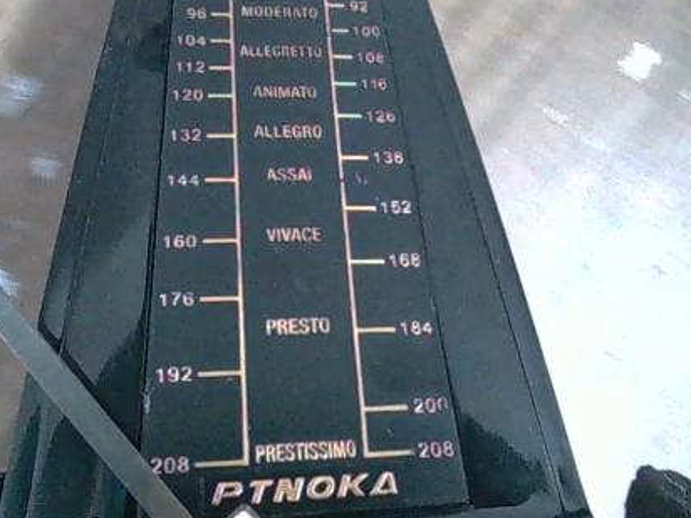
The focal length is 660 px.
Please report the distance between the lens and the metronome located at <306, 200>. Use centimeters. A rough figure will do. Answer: 11cm
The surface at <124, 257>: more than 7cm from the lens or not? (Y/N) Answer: Y
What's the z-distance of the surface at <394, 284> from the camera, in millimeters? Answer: 104mm
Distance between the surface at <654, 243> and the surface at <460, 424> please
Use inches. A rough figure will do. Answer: 4in
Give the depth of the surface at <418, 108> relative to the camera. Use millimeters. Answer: 119mm
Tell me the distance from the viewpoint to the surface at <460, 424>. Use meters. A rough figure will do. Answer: 0.09m
